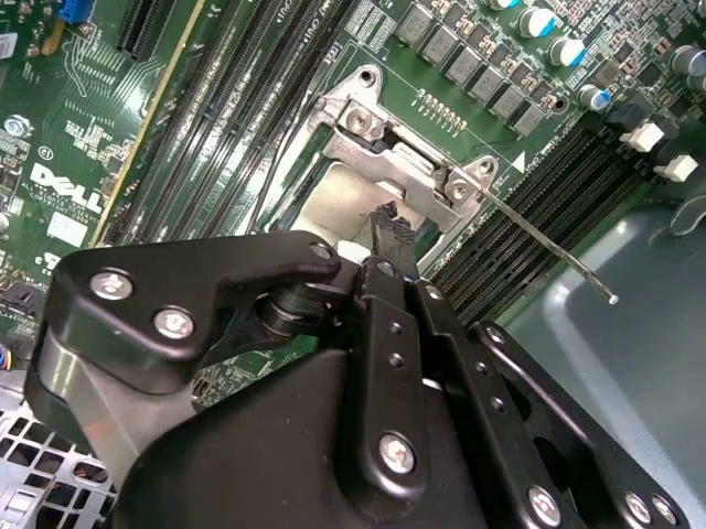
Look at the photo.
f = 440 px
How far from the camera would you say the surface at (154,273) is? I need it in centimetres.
7.7 centimetres or so.
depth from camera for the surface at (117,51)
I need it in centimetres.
Around 14.2 centimetres.
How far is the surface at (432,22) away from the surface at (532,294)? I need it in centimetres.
Just about 12.3 centimetres.
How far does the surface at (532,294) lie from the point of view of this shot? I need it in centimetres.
Depth: 19.8 centimetres.
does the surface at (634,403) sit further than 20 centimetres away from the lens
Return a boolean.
false
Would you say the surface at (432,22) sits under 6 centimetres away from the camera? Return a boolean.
false
